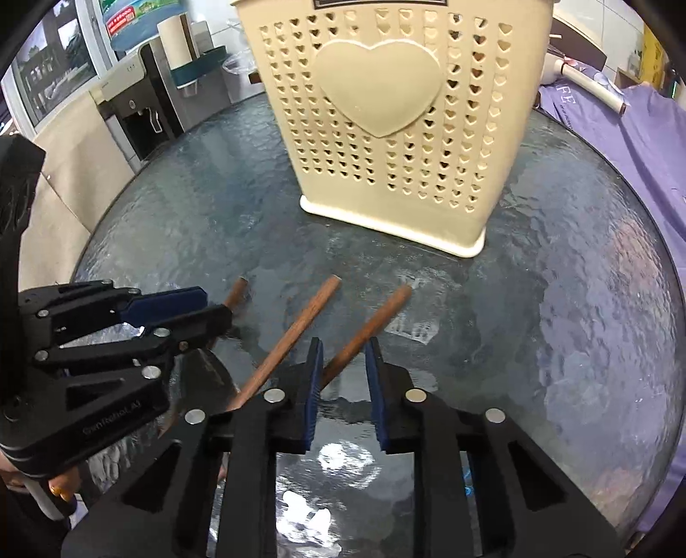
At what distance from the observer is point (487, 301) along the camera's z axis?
13.8 centimetres

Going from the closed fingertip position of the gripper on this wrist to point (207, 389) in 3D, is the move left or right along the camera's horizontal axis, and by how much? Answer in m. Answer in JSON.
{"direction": "left", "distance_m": 0.080}

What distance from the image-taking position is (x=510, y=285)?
141 millimetres

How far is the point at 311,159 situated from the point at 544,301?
172 mm

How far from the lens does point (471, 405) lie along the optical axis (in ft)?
0.36

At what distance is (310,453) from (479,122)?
168 millimetres

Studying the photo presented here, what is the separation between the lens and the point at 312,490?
0.317ft

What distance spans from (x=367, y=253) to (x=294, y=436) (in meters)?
0.12

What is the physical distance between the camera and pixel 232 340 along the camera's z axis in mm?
145

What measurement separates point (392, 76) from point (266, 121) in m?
0.30

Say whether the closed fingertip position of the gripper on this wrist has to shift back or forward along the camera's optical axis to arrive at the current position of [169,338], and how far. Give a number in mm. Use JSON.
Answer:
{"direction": "back", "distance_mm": 33}

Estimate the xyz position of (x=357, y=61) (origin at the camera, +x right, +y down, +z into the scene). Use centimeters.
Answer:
(0.6, -8.9, 8.2)

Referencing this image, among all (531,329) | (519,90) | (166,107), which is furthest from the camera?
(166,107)

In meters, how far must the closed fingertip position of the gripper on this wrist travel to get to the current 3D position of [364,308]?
0.03

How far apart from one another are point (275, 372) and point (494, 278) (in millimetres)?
141

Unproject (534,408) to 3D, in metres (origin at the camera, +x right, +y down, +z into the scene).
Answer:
(0.103, 0.071, 0.101)

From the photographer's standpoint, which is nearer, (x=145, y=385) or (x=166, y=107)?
(x=145, y=385)

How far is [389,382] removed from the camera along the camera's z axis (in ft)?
0.28

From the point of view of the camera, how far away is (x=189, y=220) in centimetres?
21.3

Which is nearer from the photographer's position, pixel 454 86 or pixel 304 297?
pixel 454 86

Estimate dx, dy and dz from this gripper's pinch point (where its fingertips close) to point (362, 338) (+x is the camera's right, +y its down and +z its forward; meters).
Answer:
(0.010, -0.004, 0.007)

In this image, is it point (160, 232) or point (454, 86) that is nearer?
point (454, 86)

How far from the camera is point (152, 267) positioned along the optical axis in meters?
0.19

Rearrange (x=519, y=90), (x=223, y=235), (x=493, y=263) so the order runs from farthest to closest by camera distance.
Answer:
(x=223, y=235)
(x=493, y=263)
(x=519, y=90)

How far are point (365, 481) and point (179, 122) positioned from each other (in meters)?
0.90

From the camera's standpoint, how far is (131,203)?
0.26 m

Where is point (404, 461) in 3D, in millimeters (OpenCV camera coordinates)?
(30, 88, 100)
